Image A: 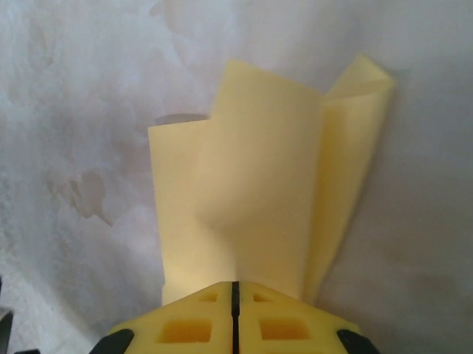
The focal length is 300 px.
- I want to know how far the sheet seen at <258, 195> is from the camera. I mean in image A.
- Approx. 8.6 centimetres
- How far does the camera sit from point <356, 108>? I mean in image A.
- Approx. 6.8 centimetres
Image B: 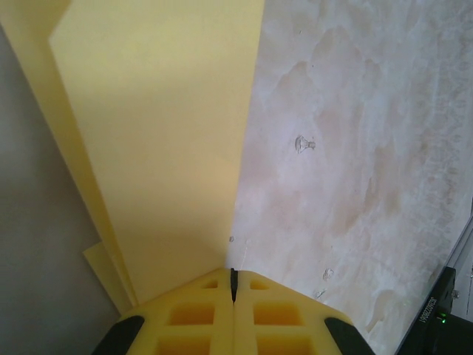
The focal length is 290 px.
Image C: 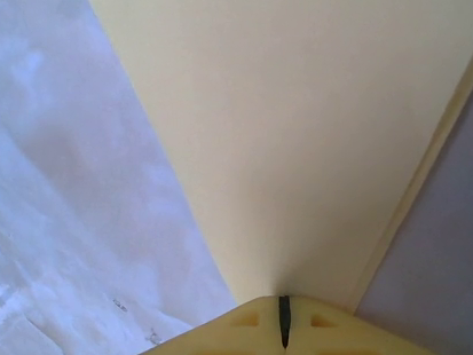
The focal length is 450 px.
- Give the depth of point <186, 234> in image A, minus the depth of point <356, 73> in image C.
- 4.4 centimetres
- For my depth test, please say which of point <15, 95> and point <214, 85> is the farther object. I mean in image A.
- Point <15, 95>
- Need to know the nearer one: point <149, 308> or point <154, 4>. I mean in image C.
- Point <154, 4>
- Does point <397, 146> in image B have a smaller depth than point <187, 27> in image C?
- No
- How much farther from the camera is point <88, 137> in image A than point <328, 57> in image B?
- 3.0 centimetres
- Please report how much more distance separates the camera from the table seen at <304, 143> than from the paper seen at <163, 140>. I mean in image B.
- Approx. 5.1 centimetres
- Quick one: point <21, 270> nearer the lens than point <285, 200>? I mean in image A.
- No
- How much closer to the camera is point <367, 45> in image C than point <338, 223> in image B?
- 8.4 centimetres
